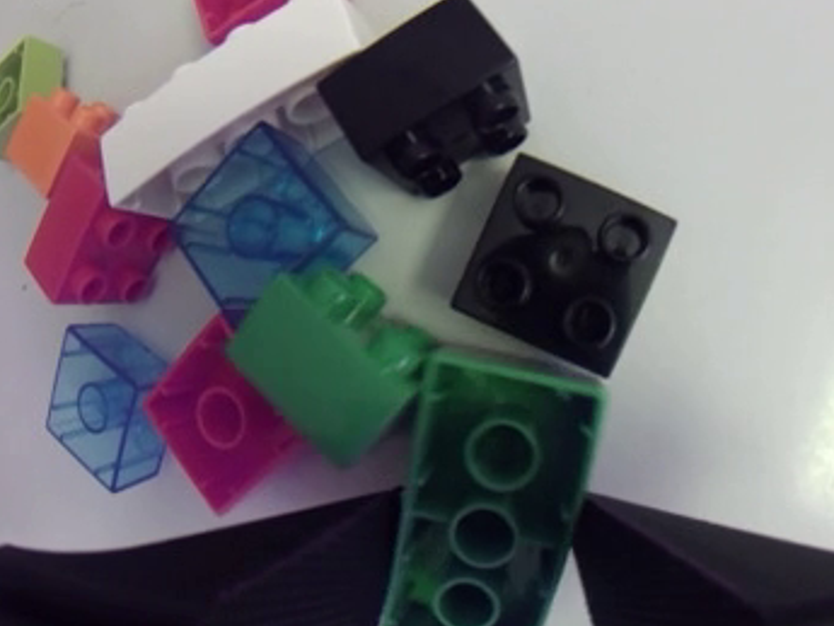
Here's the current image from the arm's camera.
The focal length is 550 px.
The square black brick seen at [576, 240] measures 32 mm across.
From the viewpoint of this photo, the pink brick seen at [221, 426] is 106 mm away.
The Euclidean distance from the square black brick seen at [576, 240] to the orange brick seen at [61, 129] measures 128 mm.
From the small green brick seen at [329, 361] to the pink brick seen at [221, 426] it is 36 mm.
